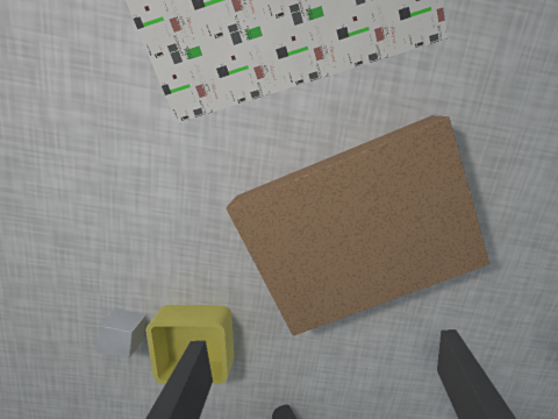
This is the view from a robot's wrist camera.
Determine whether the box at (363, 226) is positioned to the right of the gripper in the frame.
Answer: Yes.
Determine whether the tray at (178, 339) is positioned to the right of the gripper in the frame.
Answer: No.
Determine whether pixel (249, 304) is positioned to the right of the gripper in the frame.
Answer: No.
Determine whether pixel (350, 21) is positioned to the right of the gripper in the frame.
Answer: Yes.
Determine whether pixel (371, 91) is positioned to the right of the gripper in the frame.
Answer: Yes.
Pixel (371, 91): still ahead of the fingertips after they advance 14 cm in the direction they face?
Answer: Yes.
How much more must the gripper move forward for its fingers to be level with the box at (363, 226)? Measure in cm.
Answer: 20.8 cm in the pointing direction.
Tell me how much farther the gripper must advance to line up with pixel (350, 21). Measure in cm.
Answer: 26.3 cm from the fingertips.
